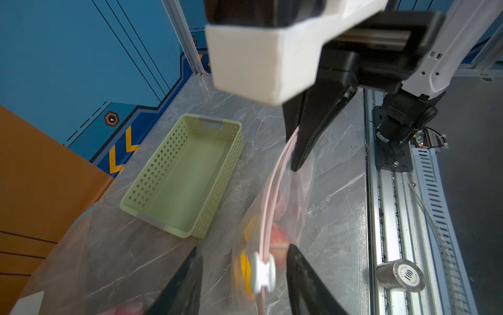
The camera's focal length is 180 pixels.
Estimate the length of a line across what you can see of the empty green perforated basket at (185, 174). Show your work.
Physical size: about 29.9 cm
Edge pixels: (159, 228), (207, 116)
Size in the image = sqrt((207 - 159)^2 + (228 - 116)^2) = 122 px
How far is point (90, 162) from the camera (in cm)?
52.7
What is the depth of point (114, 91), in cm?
56.2
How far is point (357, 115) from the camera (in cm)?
52.8
